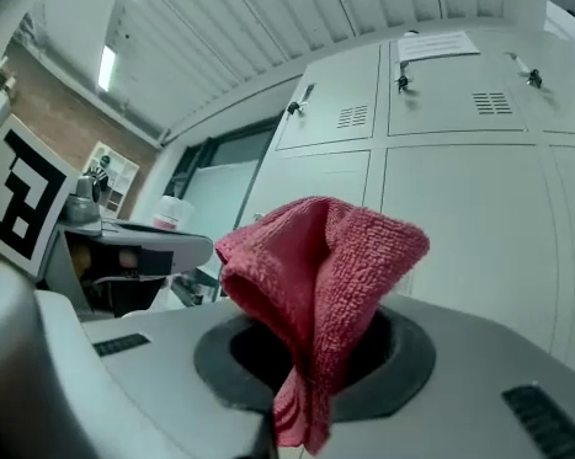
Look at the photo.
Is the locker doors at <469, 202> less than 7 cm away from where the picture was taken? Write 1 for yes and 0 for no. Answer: 0
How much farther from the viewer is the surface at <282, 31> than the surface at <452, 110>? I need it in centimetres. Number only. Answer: 88.5
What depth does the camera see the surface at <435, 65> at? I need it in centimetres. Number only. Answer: 24.1
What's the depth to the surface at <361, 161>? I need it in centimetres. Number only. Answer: 30.2
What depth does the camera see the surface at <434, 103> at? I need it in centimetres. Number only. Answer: 23.3
